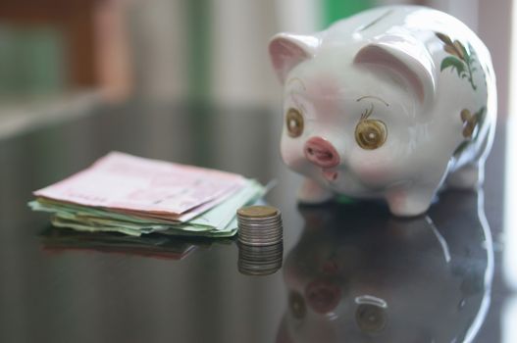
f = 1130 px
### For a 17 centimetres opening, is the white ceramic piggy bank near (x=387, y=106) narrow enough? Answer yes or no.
Yes.

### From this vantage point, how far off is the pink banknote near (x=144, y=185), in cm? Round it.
Roughly 63 centimetres.

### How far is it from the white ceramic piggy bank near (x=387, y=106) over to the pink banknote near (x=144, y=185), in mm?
Roughly 152 millimetres.

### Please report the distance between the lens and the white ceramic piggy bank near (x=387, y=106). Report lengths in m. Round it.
Roughly 0.55 metres.

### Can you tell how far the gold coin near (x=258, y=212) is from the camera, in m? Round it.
Roughly 0.55 metres.

